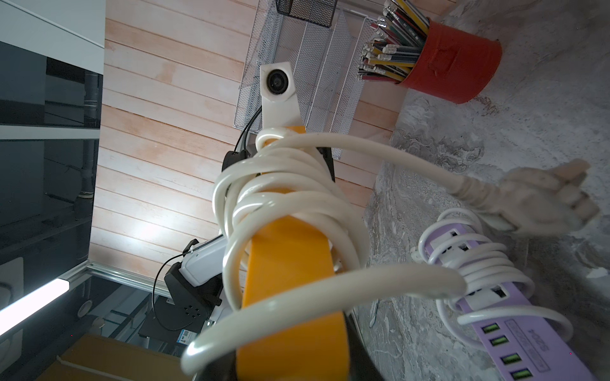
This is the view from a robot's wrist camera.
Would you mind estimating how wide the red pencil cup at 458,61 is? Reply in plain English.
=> The red pencil cup at 458,61 measures 11.1 centimeters across.
